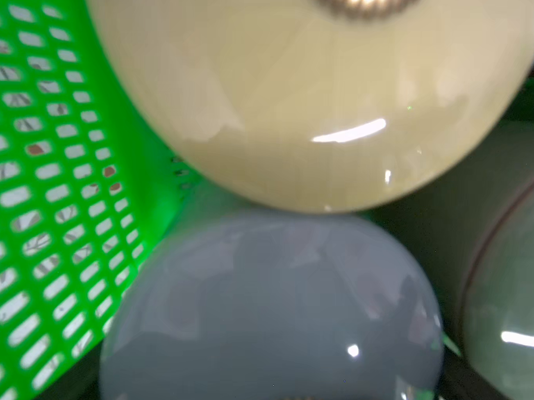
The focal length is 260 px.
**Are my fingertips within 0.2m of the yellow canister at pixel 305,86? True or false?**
True

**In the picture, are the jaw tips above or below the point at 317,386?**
Above

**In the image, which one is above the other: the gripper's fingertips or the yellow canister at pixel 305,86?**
The yellow canister at pixel 305,86

